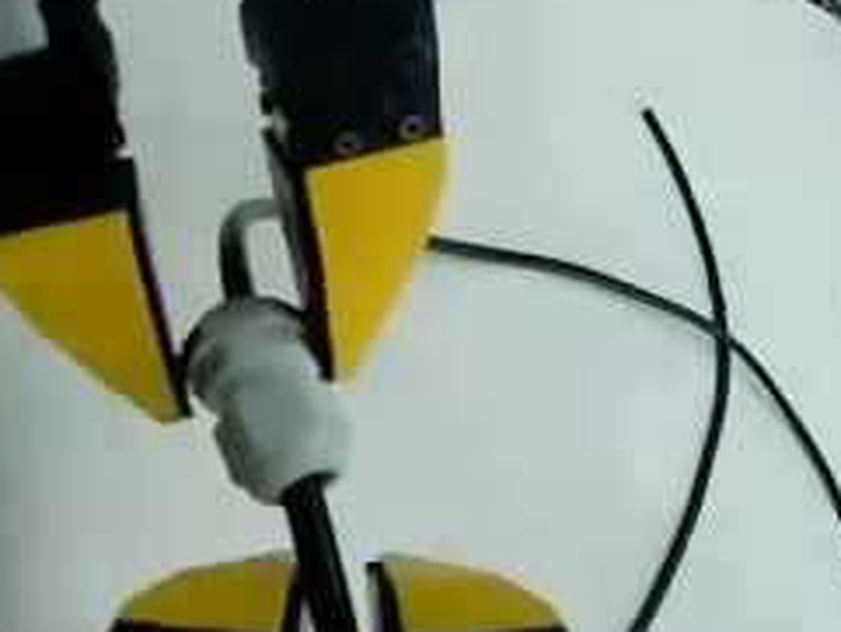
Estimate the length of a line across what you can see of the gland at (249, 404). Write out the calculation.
True span ≈ 1.7 cm
Edge pixels: (213, 423), (316, 371)
Span in the image = sqrt((316 - 213)^2 + (423 - 371)^2) = 115 px
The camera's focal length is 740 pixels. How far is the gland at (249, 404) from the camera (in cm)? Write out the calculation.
Distance = focal length * true span / span in the image = 740 * 1.7 / 115 = 10.9 cm
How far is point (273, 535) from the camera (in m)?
0.220
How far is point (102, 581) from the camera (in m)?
0.189
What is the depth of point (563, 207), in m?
0.361
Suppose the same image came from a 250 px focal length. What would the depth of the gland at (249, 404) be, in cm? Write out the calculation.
Distance = focal length * true span / span in the image = 250 * 1.7 / 115 = 3.7 cm
